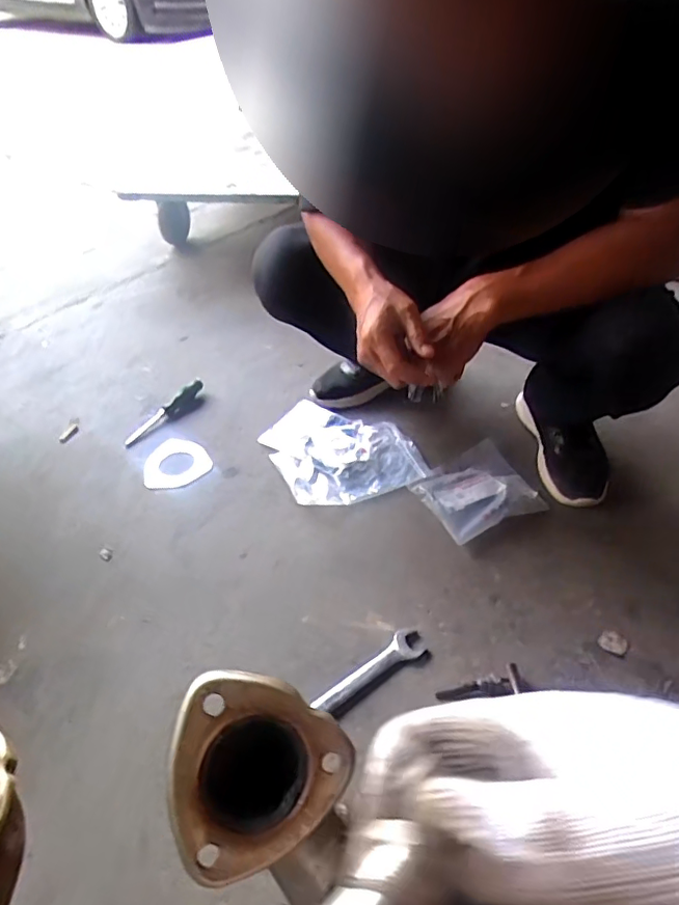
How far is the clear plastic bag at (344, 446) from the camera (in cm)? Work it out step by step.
Opposite edges: (258, 443), (414, 444)
Physical size ≈ 27.2 cm
Size in pixels = sqrt((414 - 258)^2 + (444 - 443)^2) = 156 px
Focal length ≈ 580 px
Distance = focal length * physical size / size in pixels = 580 * 27.2 / 156 = 101.1 cm
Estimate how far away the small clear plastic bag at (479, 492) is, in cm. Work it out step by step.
Opposite edges: (442, 525), (517, 473)
Physical size ≈ 14.5 cm
Size in pixels = sqrt((517 - 442)^2 + (525 - 473)^2) = 91 px
Distance = focal length * physical size / size in pixels = 580 * 14.5 / 91 = 92.4 cm
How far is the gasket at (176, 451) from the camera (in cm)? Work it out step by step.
Opposite edges: (144, 465), (213, 465)
Physical size ≈ 12.1 cm
Size in pixels = 213 - 144 = 69 px
Distance = focal length * physical size / size in pixels = 580 * 12.1 / 69 = 101.7 cm
